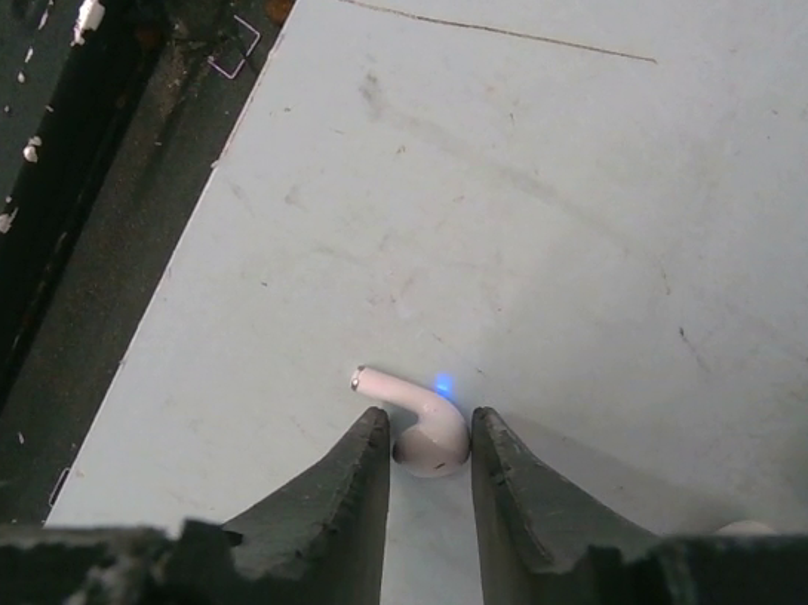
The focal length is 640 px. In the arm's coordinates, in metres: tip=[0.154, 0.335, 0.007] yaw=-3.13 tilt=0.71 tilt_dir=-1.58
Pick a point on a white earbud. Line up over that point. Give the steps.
White earbud: at (432, 447)
Spot straight below the gripper: (427, 421)
Offset right in the image ≈ 0.001 m
Offset up in the image ≈ -0.005 m
Image right, in the arm's axes = (cos(yaw), sin(yaw)) = (cos(-3.13), sin(-3.13)) = (-1.000, -0.012)
Image up, in the arm's axes = (-sin(yaw), cos(yaw)) = (0.012, -1.000)
Move = offset right * image right + offset up * image up = 0.001 * (-1.000, -0.012) + (-0.005) * (0.012, -1.000) = (-0.001, 0.005) m
Target = tip + move = (0.154, 0.335) + (-0.001, 0.005) = (0.153, 0.340) m
Distance to move = sqrt((-0.001)^2 + 0.005^2) = 0.005 m
Lined up before the move (within 0.02 m)? 0.005 < 0.02, so yes
